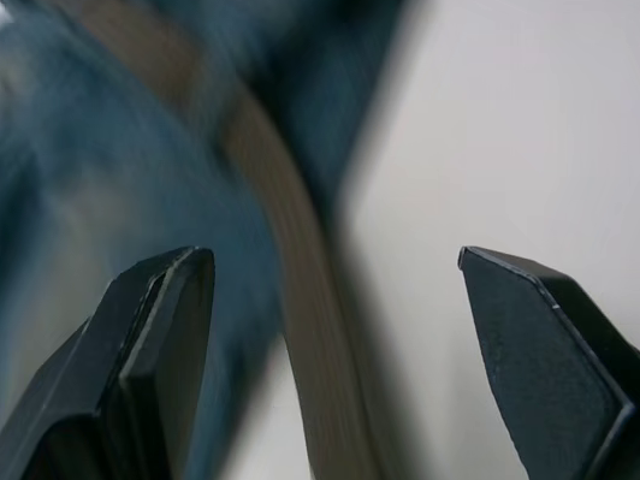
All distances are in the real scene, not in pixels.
Pixel (x=100, y=420) and pixel (x=171, y=430) sit about 0.013 metres from each other.
Pixel (x=525, y=359) has a depth from the camera of 0.075 metres.
Of pixel (x=203, y=350) and pixel (x=171, y=430), the one farther from the camera is pixel (x=203, y=350).
A string stretched from pixel (x=547, y=336) to pixel (x=563, y=374) would measure 0.006 metres.
The image puts pixel (x=100, y=420) at a depth of 0.052 metres.
Pixel (x=203, y=350) lies at a distance from pixel (x=525, y=359) of about 0.056 metres.
